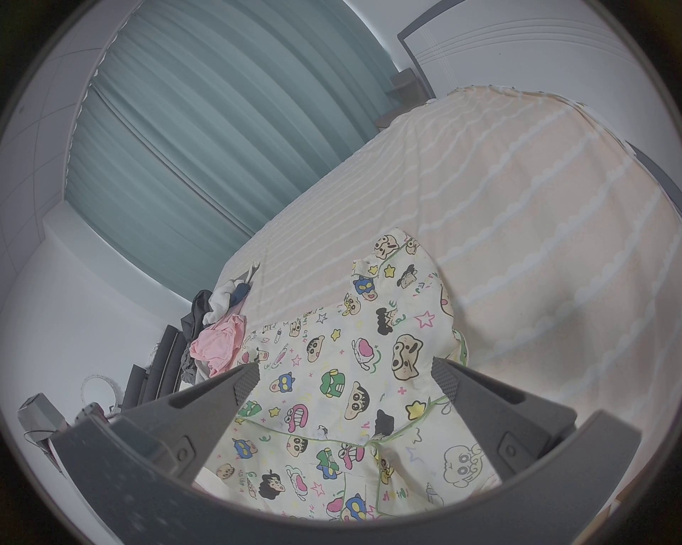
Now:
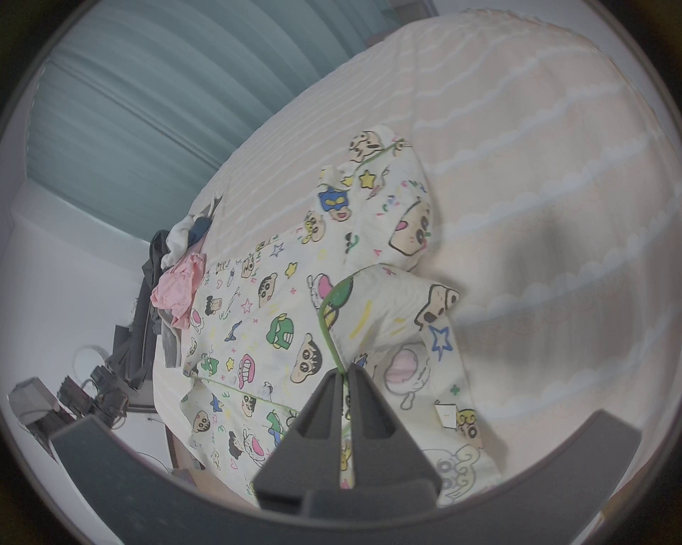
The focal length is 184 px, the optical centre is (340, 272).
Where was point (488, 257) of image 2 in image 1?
[471, 322]
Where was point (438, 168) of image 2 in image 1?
[437, 261]
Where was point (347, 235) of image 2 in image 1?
[377, 311]
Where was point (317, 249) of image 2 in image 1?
[355, 320]
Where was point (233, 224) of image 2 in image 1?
[275, 293]
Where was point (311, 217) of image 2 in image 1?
[349, 298]
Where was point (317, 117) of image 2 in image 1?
[343, 206]
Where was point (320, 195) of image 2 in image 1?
[354, 282]
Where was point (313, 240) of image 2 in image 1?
[351, 314]
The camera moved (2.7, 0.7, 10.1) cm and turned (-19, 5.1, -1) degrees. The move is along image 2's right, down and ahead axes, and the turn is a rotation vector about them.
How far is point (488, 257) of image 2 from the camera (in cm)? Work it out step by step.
Match in image 1: (471, 322)
Lens distortion: too large to triangulate
Depth by eye ≈ 12.7 cm
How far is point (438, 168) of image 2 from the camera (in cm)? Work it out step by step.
Match in image 1: (437, 261)
Lens distortion: too large to triangulate
Depth by eye ≈ 17.1 cm
